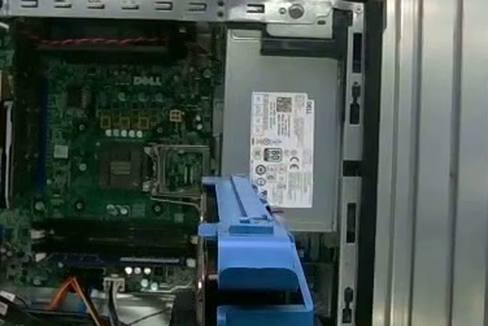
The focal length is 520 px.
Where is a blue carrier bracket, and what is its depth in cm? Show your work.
Pixel: (266, 322)
Opposite edges: (220, 303), (309, 295)
Apparent span = √((309 − 220)² + (303 − 295)²) = 89 px
Actual span ≈ 2.1 cm
Depth = focal length × actual span / apparent span = 520 × 2.1 / 89 = 12.3 cm
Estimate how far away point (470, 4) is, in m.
0.51
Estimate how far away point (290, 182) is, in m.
0.35
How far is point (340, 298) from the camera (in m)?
0.34
